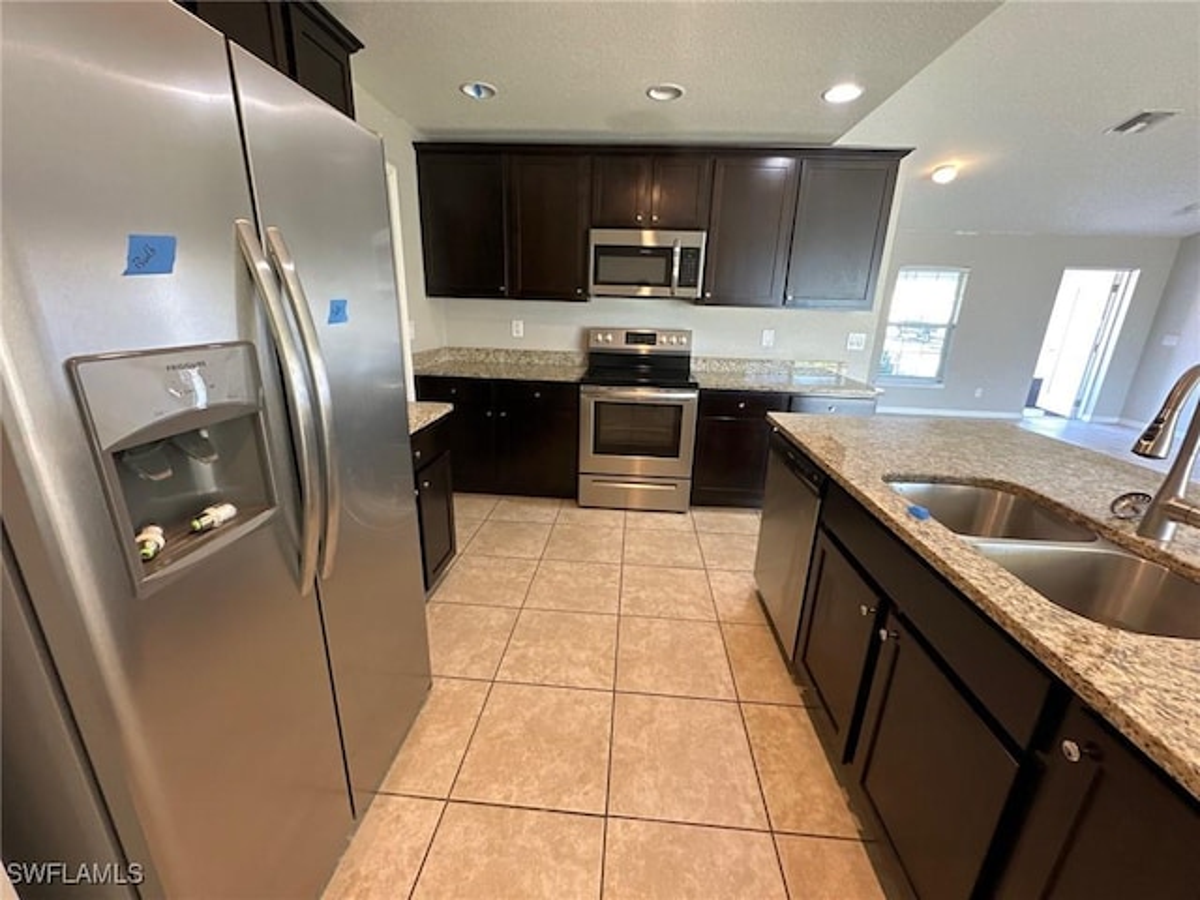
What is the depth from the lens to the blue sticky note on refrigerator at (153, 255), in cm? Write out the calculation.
Opposite edges: (125, 255), (176, 255)
Actual span parallel to the image plane ≈ 7.0 cm
Span in pixels = 176 - 125 = 51 px
Focal length ≈ 500 px
Distance = focal length * actual span / span in pixels = 500 * 7.0 / 51 = 68.6 cm
